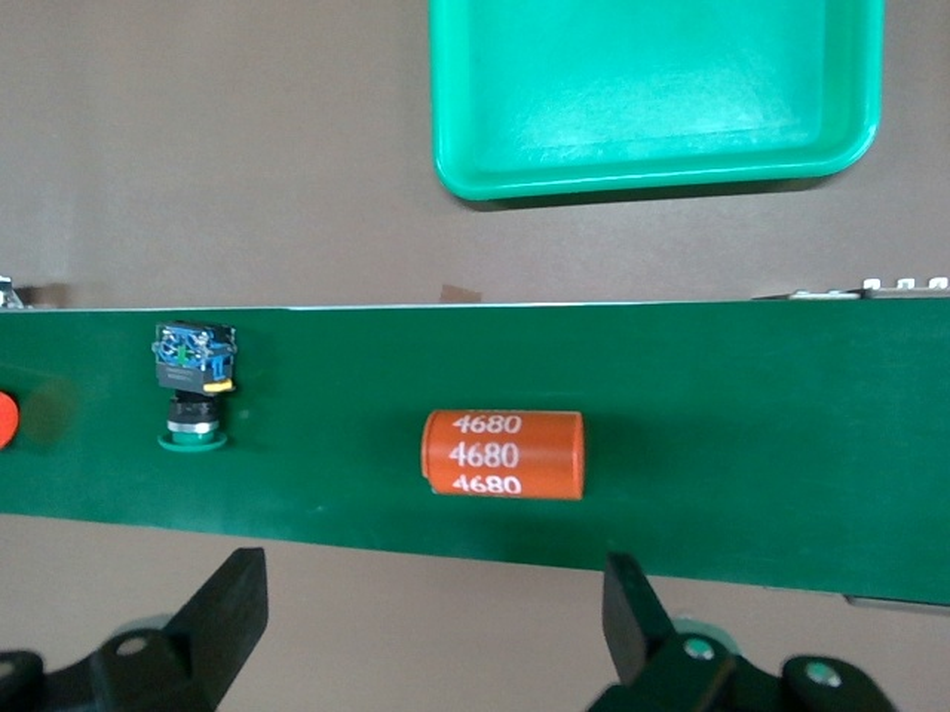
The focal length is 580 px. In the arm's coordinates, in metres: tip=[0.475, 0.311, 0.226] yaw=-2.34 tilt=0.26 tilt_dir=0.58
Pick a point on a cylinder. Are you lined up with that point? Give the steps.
Cylinder: pixel (483, 453)
Going straight down, the gripper lands at: (509, 476)
Gap right in the image ≈ -0.012 m
Gap up in the image ≈ 0.011 m
Image right, in the arm's axes = (cos(yaw), sin(yaw)) = (cos(-2.34), sin(-2.34)) = (-0.696, -0.718)
Image up, in the arm's axes = (-sin(yaw), cos(yaw)) = (0.718, -0.696)
Move = gap right * image right + gap up * image up = -0.012 * (-0.696, -0.718) + 0.011 * (0.718, -0.696) = (0.016, 0.001) m
New position = tip + move = (0.475, 0.311) + (0.016, 0.001) = (0.491, 0.312) m
Distance to move = sqrt(0.016^2 + 0.001^2) = 0.016 m
Lined up (within 0.02 m)? 0.016 < 0.02, so yes
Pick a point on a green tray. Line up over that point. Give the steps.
Green tray: pixel (561, 95)
Going straight down, the gripper lands at: (509, 476)
Gap right in the image ≈ 0.012 m
Gap up in the image ≈ 0.216 m
Image right, in the arm's axes = (cos(yaw), sin(yaw)) = (cos(-2.34), sin(-2.34)) = (-0.696, -0.718)
Image up, in the arm's axes = (-sin(yaw), cos(yaw)) = (0.718, -0.696)
Move = gap right * image right + gap up * image up = 0.012 * (-0.696, -0.718) + 0.216 * (0.718, -0.696) = (0.147, -0.159) m
New position = tip + move = (0.475, 0.311) + (0.147, -0.159) = (0.622, 0.152) m
Distance to move = sqrt(0.147^2 + (-0.159)^2) = 0.217 m
Already lined up (within 0.02 m)? 0.217 >= 0.02, so no
